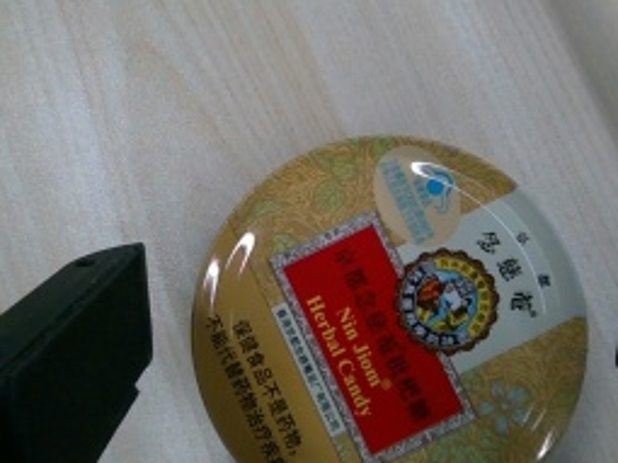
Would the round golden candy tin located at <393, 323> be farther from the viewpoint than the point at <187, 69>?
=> no
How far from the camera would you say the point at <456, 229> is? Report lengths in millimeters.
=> The point at <456, 229> has a depth from the camera of 93 mm.
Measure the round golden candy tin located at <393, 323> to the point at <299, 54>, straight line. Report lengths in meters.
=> Going straight from the round golden candy tin located at <393, 323> to the point at <299, 54> covers 0.067 m.
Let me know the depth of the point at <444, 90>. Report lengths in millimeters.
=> The point at <444, 90> lies at roughly 119 mm from the camera.
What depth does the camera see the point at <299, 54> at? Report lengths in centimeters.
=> The camera sees the point at <299, 54> at a depth of 12.2 cm.
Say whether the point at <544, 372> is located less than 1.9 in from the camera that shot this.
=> no
